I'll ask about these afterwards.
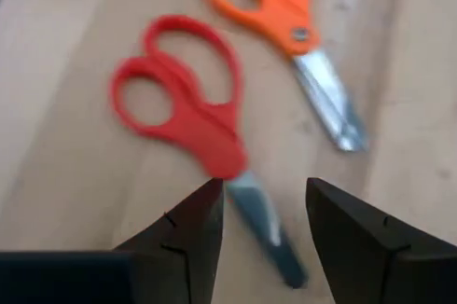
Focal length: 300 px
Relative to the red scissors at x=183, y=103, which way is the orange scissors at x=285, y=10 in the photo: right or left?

right

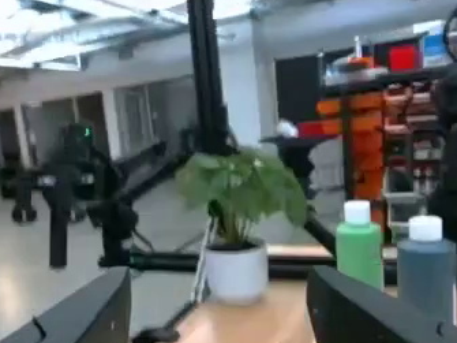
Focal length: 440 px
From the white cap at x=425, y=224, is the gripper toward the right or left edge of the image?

left

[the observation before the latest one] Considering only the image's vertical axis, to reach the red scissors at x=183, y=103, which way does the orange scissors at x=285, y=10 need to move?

down

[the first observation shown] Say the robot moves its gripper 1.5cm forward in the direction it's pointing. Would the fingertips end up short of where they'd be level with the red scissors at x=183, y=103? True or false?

true

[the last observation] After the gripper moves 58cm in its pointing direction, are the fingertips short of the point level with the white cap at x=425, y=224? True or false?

false

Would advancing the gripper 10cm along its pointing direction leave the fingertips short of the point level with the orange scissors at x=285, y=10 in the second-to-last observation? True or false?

false

